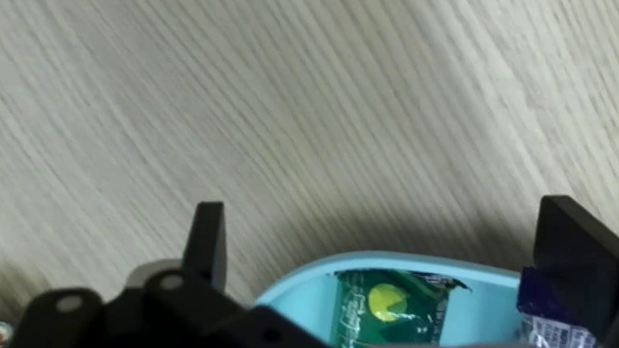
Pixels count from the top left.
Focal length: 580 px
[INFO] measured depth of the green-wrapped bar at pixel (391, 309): 24.0cm
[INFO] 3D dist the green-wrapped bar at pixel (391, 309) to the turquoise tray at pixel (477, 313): 3.6cm
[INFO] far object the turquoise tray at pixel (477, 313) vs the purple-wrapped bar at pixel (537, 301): the turquoise tray
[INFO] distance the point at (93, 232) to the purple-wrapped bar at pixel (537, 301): 17.7cm
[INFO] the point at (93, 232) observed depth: 24.4cm
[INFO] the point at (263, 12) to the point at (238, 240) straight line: 9.3cm
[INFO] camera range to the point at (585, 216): 14.5cm
